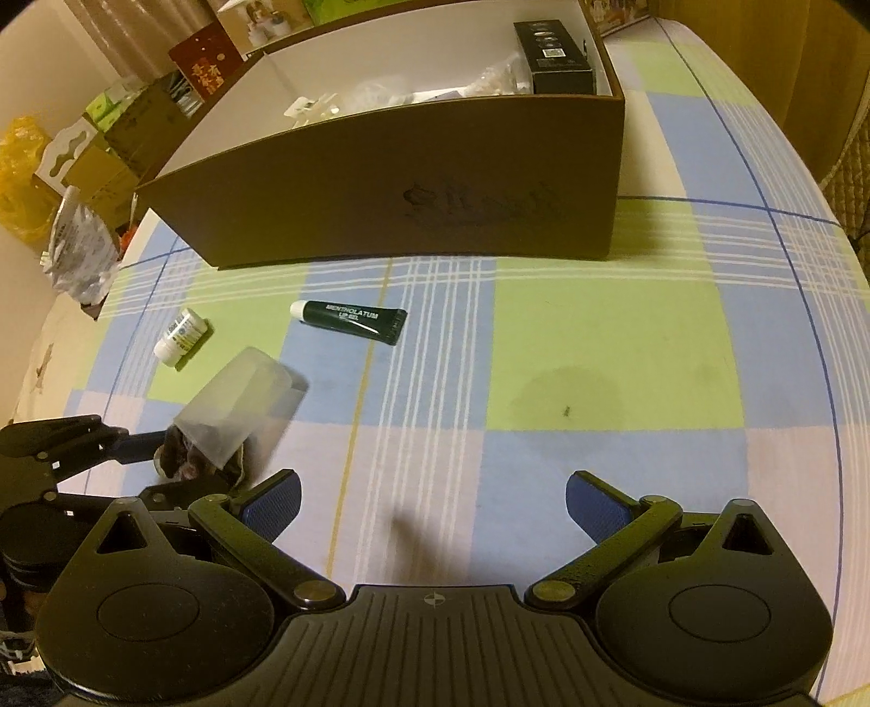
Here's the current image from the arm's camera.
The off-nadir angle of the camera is 31 degrees.
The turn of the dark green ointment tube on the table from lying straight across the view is 12 degrees.
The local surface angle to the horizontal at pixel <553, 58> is 4 degrees.
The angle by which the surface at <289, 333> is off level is 0 degrees.
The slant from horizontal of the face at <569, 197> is 88 degrees.
